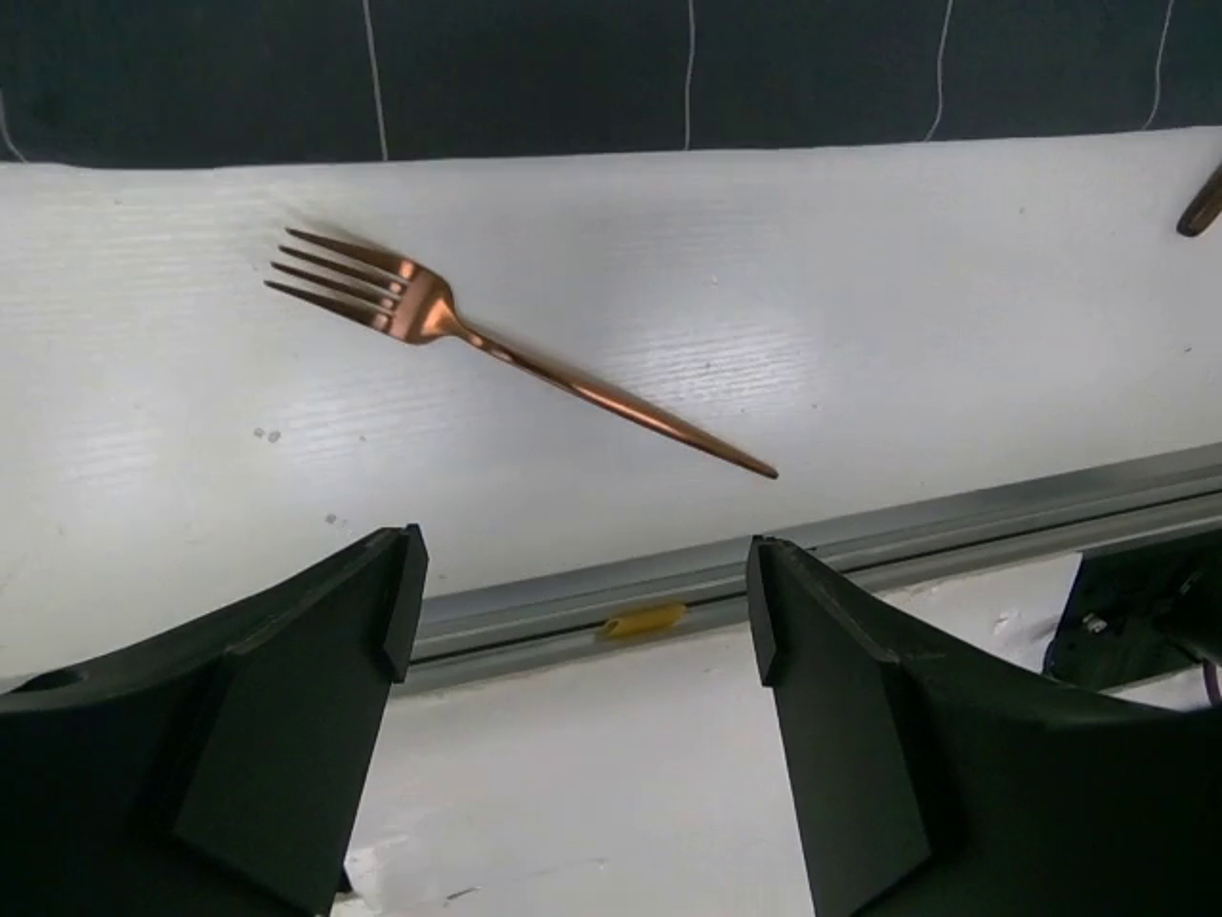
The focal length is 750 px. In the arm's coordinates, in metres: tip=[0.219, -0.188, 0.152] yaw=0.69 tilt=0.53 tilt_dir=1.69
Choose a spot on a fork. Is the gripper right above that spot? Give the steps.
Fork: at (396, 297)
Where the gripper would land: (480, 352)
Gap right in the picture: about -0.026 m
Gap up in the picture: about 0.022 m
Picture right, in the arm's axes = (cos(yaw), sin(yaw)) = (cos(0.69), sin(0.69)) = (0.771, 0.637)
Picture up, in the arm's axes = (-sin(yaw), cos(yaw)) = (-0.637, 0.771)
Move = gap right * picture right + gap up * picture up = -0.026 * (0.771, 0.637) + 0.022 * (-0.637, 0.771) = (-0.034, 0.000) m
New position = tip + move = (0.219, -0.188) + (-0.034, 0.000) = (0.185, -0.188) m
Distance to move = sqrt((-0.034)^2 + 0.000^2) = 0.034 m
Lined up (within 0.02 m)? 0.034 >= 0.02, so no
